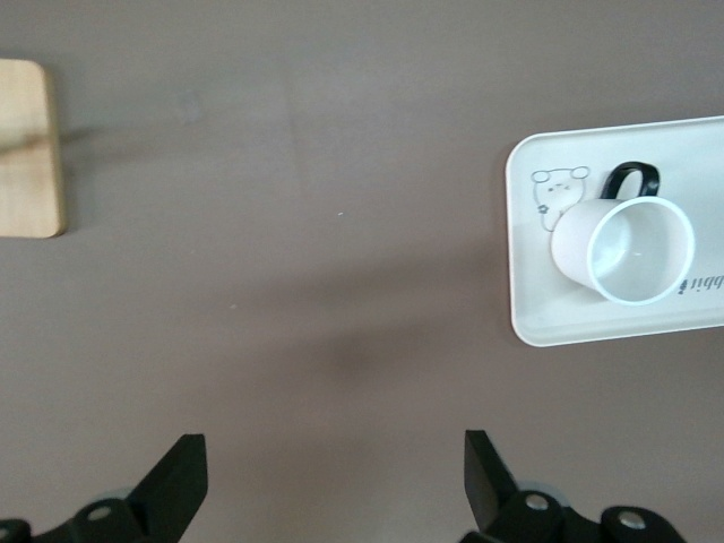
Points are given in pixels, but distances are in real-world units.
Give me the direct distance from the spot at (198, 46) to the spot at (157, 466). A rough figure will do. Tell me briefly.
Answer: Somewhere around 0.40 meters.
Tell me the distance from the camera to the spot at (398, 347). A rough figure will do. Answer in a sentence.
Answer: The spot at (398, 347) sits about 0.47 meters away.
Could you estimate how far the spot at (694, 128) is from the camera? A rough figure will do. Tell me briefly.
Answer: Around 0.44 meters.
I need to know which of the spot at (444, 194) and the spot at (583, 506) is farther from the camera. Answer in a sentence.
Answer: I think the spot at (583, 506).
